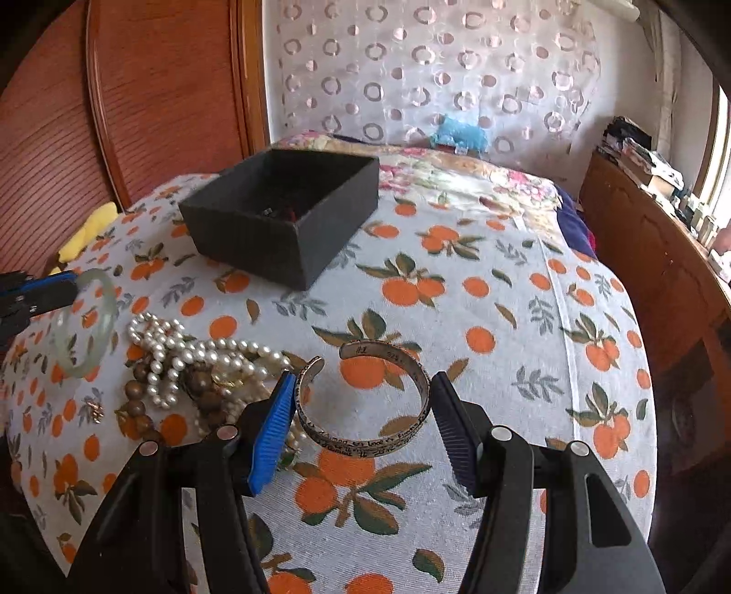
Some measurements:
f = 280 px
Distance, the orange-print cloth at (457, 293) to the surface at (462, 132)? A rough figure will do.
Approximately 190 centimetres

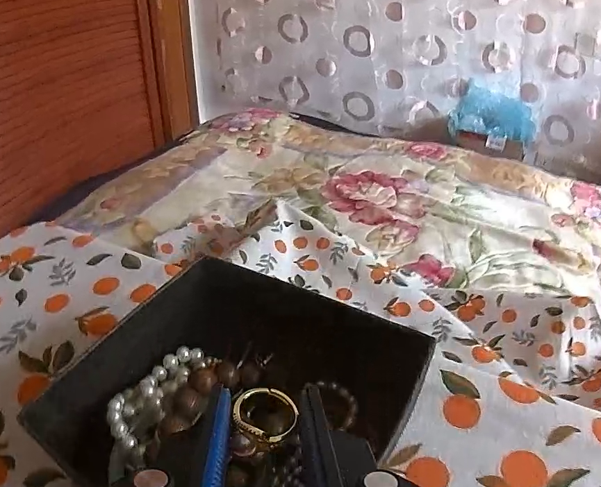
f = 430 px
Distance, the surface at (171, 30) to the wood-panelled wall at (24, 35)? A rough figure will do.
Approximately 130 centimetres

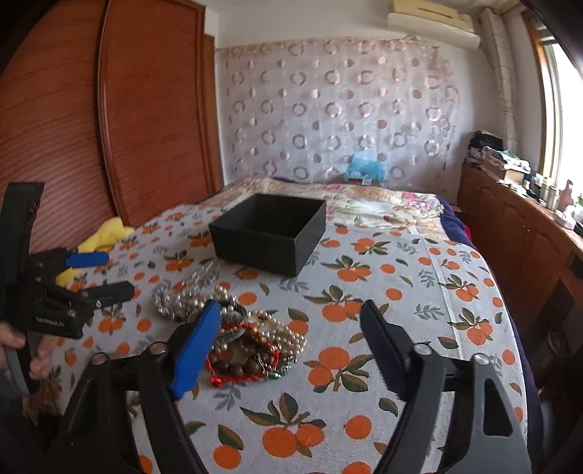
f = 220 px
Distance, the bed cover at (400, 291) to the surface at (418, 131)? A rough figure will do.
Approximately 201 centimetres

